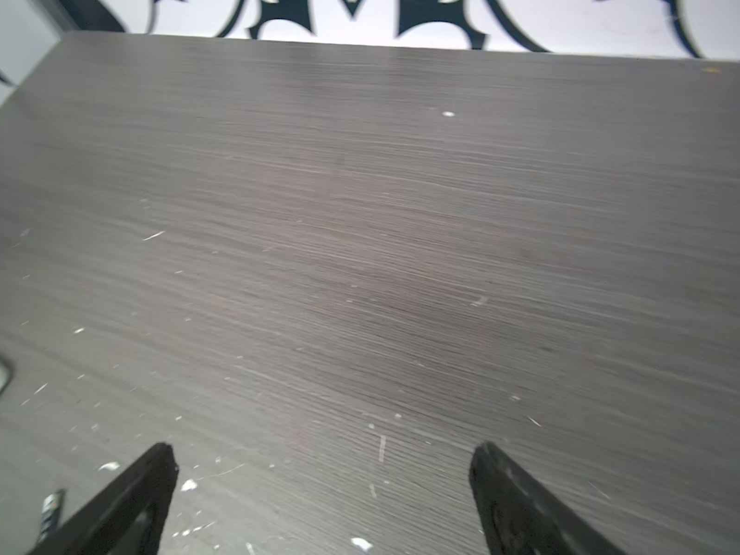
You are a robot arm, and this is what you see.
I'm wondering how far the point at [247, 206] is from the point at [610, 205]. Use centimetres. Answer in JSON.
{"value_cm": 34.9}
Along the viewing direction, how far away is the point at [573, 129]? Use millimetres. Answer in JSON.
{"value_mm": 349}
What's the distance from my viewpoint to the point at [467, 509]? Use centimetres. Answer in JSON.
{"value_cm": 21.9}
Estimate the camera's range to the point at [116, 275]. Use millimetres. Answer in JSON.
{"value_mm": 302}
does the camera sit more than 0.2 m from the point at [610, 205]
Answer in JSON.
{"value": true}
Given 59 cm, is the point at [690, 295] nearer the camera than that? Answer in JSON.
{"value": true}
